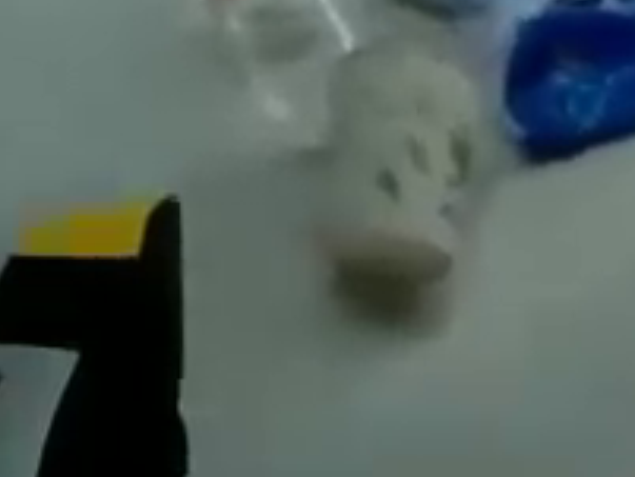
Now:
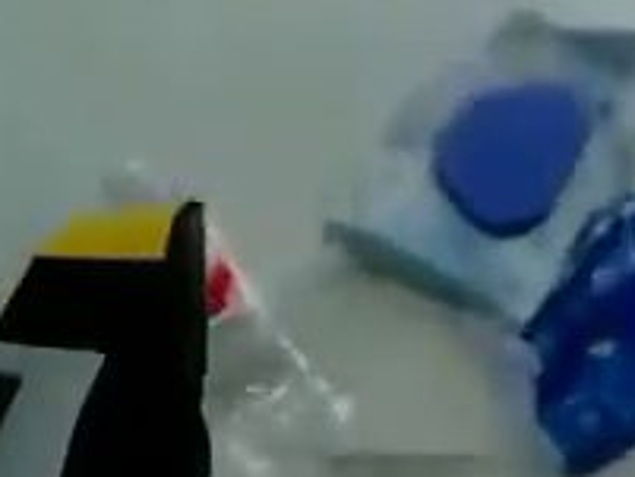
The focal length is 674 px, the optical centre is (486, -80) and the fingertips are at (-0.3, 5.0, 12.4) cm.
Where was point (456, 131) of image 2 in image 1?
out of view
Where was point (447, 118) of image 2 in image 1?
out of view
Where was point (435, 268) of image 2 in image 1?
out of view
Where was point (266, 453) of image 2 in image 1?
[288, 98]
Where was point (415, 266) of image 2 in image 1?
out of view
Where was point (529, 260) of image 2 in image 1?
[521, 2]
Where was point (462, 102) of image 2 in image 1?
out of view
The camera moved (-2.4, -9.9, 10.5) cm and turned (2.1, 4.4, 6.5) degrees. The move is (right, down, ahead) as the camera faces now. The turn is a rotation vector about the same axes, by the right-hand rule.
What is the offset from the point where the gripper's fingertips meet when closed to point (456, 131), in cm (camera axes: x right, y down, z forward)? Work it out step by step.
Match in image 1: out of view, so can't triangulate
Depth by eye ≈ 35.9 cm
Right of the camera ≈ -1.7 cm
Down from the camera ≈ 11.6 cm
From the fingertips = (right, down, depth) - fingertips = (-1.7, 11.6, 35.9) - (-0.3, 5.0, 12.4) = (-1.4, 6.6, 23.5) cm
Between the fingers? no
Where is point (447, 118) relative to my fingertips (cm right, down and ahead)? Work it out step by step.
Match in image 1: out of view, so can't triangulate
Depth by eye ≈ 36.9 cm
Right of the camera ≈ -2.3 cm
Down from the camera ≈ 11.2 cm
From the fingertips = (right, down, depth) - fingertips = (-2.3, 11.2, 36.9) - (-0.3, 5.0, 12.4) = (-2.0, 6.2, 24.5) cm
Between the fingers? no
